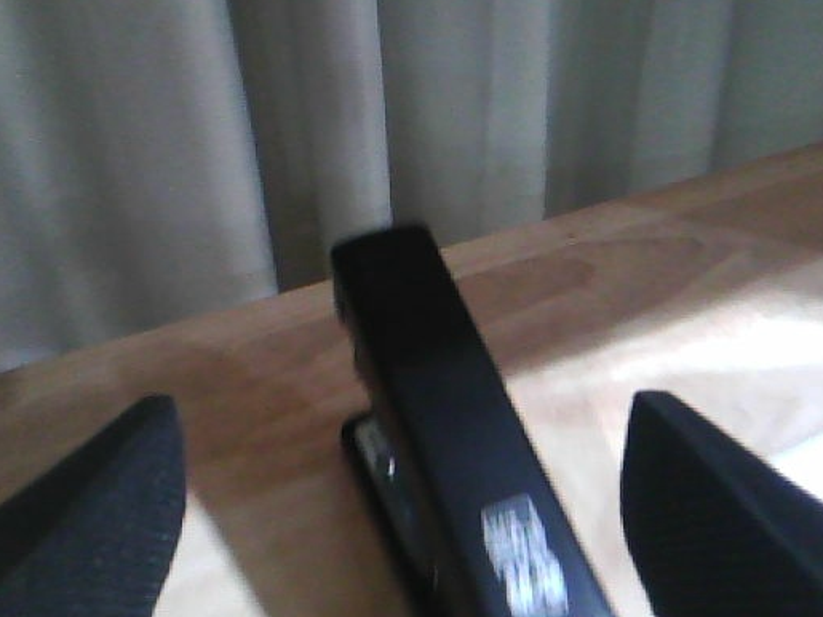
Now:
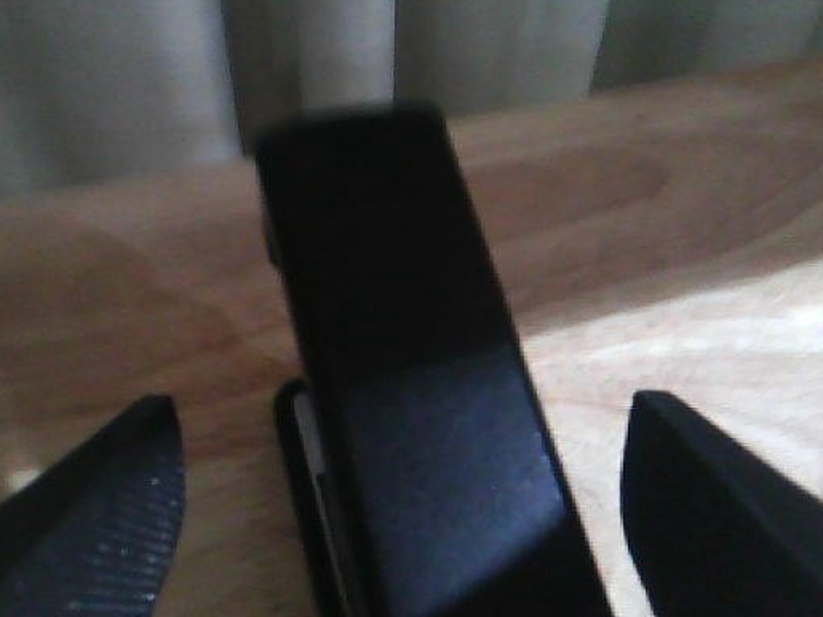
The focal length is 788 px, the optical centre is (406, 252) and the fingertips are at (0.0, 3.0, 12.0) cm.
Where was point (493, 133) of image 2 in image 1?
[467, 254]
